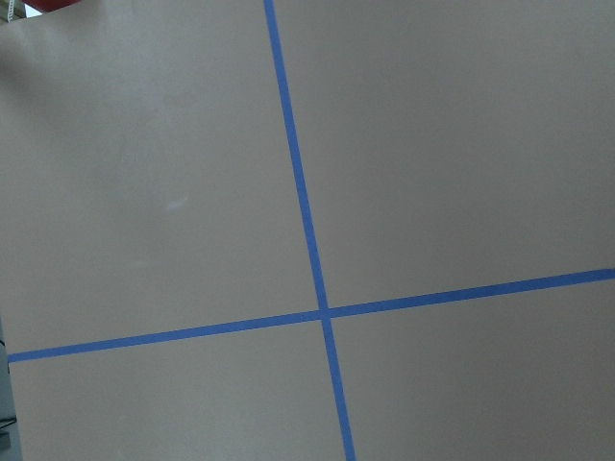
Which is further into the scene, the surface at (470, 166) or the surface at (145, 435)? surface at (145, 435)
